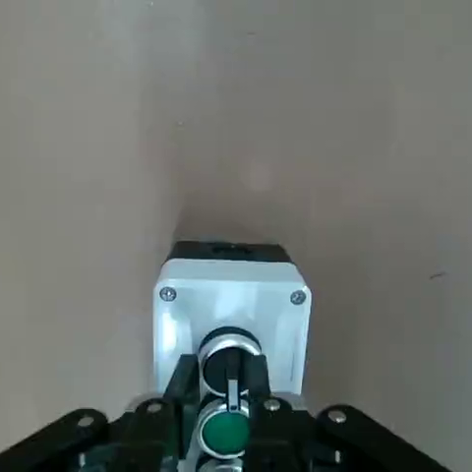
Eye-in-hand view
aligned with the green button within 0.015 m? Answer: Nope.
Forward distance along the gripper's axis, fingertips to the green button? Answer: Approx. 0.01 m.
